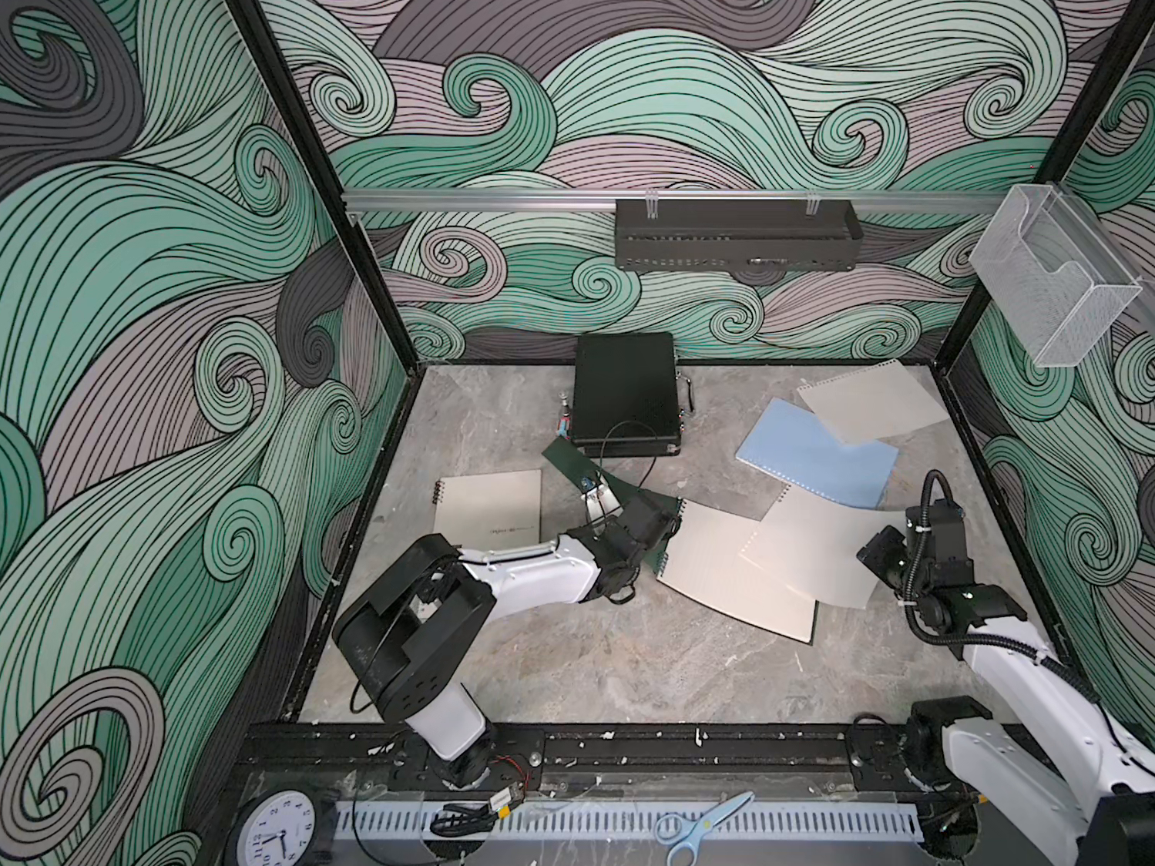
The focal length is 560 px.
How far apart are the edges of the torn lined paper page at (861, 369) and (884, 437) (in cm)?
18.0
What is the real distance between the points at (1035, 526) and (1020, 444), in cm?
15.0
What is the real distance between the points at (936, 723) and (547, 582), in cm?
47.9
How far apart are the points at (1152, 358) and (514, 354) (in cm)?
111.5
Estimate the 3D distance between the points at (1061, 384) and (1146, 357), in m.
0.16
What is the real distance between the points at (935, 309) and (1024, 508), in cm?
43.1
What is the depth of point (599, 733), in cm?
78.0
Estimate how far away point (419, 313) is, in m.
1.19
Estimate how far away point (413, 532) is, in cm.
98.5
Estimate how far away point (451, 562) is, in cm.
50.2
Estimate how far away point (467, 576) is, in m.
0.49
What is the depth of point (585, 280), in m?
1.13
